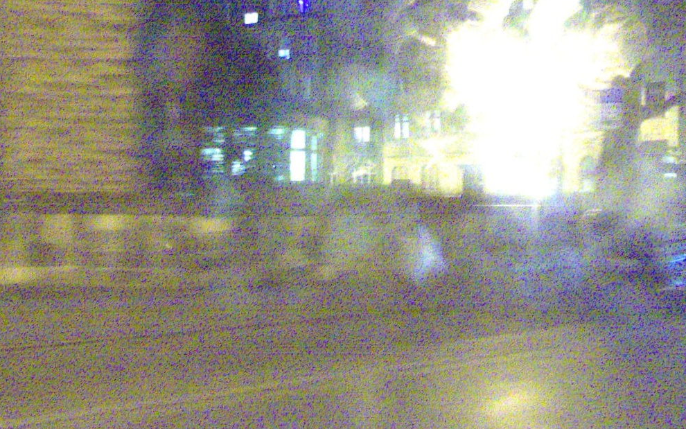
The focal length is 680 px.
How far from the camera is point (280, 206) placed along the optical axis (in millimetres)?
9776

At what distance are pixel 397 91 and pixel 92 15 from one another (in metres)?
44.9

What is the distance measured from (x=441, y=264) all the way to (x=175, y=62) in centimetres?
901

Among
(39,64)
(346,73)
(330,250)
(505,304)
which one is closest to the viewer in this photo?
(505,304)

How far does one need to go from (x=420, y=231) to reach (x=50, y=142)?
6645 mm

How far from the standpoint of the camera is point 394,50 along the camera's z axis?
181 ft

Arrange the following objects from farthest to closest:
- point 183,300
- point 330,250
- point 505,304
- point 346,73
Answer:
point 346,73
point 330,250
point 505,304
point 183,300

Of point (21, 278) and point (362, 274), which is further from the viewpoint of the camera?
point (362, 274)

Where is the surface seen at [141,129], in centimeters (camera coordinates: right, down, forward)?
(-415, -167, 1365)

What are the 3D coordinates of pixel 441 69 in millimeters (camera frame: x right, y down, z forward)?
(7295, -10479, 51509)

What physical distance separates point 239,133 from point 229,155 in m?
1.19

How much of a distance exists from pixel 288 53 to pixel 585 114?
4945 cm

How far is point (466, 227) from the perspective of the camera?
458 inches

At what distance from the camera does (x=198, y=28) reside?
53.1 feet

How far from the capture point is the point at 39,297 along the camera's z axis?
26.6ft

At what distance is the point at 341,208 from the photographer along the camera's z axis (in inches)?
403

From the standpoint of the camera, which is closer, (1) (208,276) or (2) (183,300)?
(2) (183,300)

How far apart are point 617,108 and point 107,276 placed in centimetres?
912

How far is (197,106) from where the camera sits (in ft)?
57.2

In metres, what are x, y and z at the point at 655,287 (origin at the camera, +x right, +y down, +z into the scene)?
(3.79, 0.85, 8.72)

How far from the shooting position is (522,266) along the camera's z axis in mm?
12293

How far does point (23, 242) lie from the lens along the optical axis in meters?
8.66

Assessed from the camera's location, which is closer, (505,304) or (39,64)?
(505,304)
